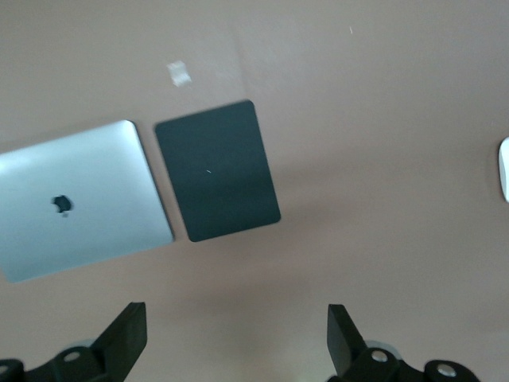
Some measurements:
Lining up the fingers on the silver laptop means moving them 28 centimetres to the left and 2 centimetres up.
The forward distance from the fingertips along the tool axis to the silver laptop is 34 centimetres.
